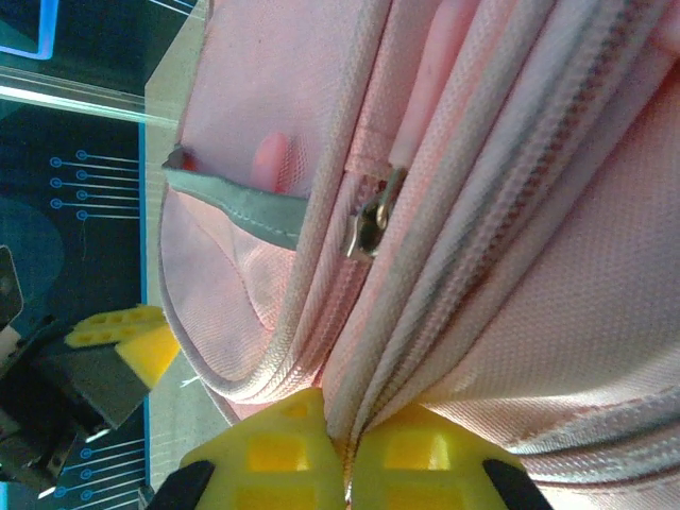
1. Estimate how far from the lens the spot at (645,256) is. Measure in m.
0.060 m
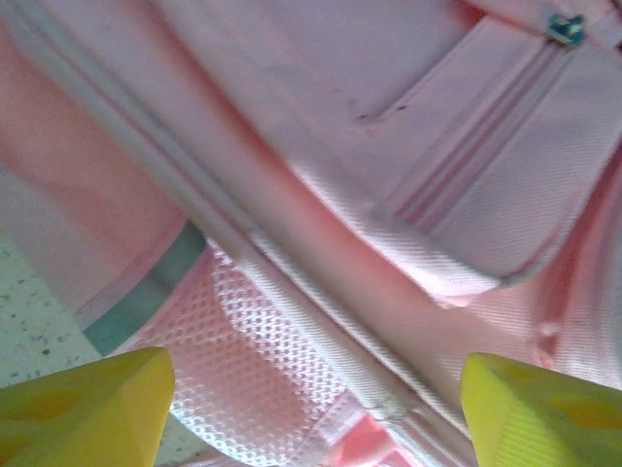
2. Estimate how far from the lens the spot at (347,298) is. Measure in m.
0.103 m
